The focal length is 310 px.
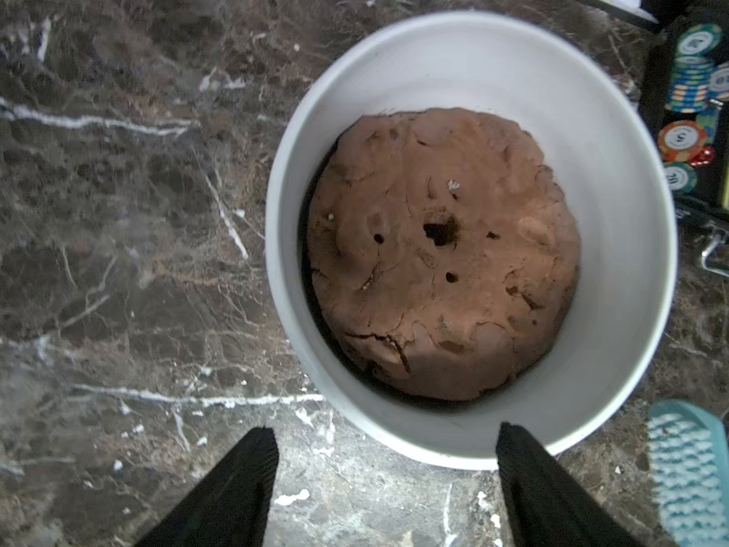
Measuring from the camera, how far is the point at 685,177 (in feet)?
1.004

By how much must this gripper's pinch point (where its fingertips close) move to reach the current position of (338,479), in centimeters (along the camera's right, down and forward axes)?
(-3.0, 12.8, 19.1)

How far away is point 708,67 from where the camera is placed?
304mm

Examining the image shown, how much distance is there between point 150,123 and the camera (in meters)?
0.304

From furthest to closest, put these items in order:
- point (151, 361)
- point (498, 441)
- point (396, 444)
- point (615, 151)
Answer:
point (151, 361), point (615, 151), point (396, 444), point (498, 441)

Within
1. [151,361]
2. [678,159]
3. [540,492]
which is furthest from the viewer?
[678,159]

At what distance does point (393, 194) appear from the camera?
17.7cm

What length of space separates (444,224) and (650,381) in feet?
1.101

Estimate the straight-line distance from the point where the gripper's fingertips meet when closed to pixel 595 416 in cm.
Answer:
10.1

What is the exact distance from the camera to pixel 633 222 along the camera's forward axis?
15.2cm

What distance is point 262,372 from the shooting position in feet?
0.954

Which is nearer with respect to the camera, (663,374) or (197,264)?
(197,264)

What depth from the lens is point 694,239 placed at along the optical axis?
33.4 centimetres

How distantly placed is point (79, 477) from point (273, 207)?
299mm

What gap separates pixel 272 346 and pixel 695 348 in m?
0.467

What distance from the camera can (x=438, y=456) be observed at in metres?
0.129

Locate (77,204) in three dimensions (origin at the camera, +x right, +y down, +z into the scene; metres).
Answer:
(-0.255, -0.058, 0.294)

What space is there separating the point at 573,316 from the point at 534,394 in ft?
0.169

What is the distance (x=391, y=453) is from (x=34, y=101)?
44.8cm

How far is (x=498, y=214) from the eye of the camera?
0.179m

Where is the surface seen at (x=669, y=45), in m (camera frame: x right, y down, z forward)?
(0.347, -0.243, 0.317)

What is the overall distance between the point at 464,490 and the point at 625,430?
18.8cm

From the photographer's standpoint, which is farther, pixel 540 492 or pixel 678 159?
pixel 678 159

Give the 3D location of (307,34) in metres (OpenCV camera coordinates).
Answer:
(-0.059, -0.235, 0.322)

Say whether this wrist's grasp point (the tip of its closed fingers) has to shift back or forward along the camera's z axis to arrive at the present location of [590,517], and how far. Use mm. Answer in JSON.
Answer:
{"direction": "back", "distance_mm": 39}

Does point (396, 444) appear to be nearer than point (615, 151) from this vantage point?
Yes

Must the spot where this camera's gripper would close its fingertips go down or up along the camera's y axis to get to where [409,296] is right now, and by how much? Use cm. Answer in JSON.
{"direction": "up", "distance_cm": 3.6}
